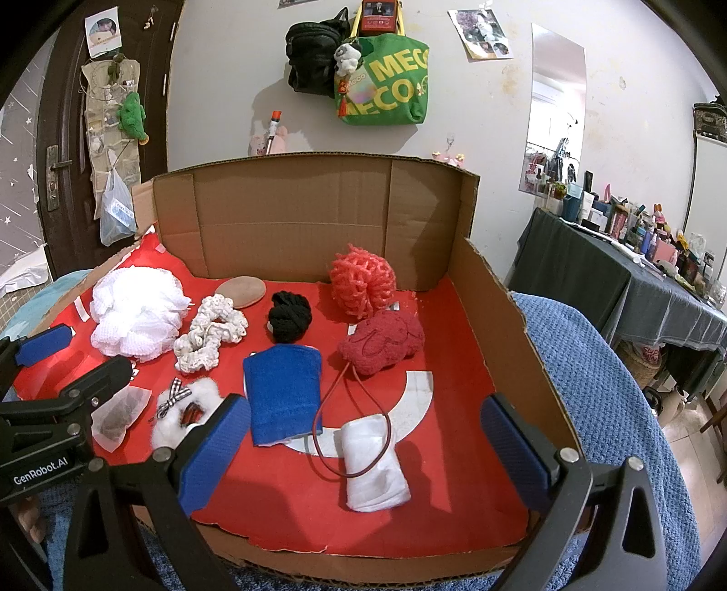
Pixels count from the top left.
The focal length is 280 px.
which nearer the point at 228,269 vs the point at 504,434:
point at 504,434
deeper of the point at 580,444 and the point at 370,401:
point at 370,401
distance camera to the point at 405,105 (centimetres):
81.0
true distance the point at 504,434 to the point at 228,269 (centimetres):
31.1
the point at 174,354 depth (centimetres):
18.8
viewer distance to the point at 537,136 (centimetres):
87.9
